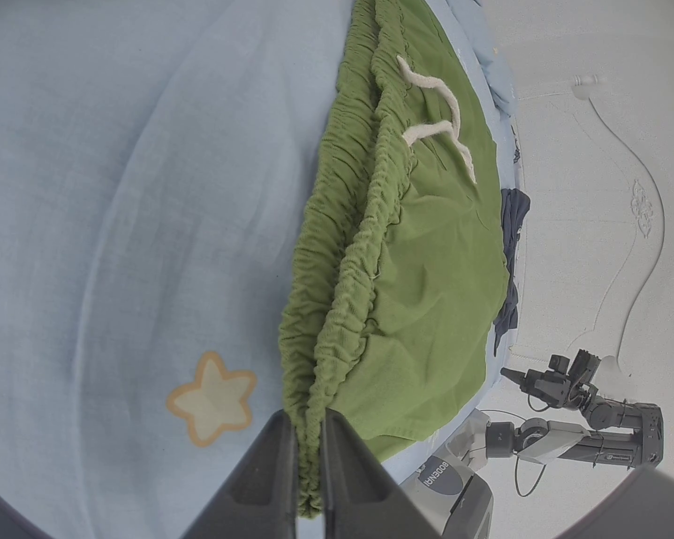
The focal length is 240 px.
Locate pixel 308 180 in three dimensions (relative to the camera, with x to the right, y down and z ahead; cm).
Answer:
(-1.2, -3.9, 10.4)

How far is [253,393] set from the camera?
0.088m

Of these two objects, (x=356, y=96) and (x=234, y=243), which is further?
(x=356, y=96)

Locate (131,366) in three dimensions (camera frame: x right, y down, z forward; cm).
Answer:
(-6.3, 3.0, 5.5)

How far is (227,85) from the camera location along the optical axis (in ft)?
0.241

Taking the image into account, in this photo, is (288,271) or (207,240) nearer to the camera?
(207,240)

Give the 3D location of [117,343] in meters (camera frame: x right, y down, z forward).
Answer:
(-0.065, 0.021, 0.052)

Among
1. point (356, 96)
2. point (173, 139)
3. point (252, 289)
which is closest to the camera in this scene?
point (173, 139)

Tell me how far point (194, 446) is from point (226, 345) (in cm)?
4.3

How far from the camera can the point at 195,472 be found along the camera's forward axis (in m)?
0.067

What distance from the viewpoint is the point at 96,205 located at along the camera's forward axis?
0.048m

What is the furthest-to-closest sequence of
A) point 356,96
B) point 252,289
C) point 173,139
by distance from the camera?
point 356,96
point 252,289
point 173,139

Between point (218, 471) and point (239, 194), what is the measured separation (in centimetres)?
11.4

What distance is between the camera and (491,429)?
43.6 cm

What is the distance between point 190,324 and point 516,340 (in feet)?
3.522

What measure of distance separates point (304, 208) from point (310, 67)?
7.5 cm

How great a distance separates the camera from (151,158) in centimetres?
5.8

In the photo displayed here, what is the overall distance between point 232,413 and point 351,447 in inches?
1.96

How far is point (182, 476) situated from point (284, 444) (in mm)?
53

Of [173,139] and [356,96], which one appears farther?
[356,96]

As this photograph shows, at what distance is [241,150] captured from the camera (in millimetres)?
80

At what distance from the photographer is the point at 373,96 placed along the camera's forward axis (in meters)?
0.119

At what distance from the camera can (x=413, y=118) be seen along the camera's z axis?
0.450 feet
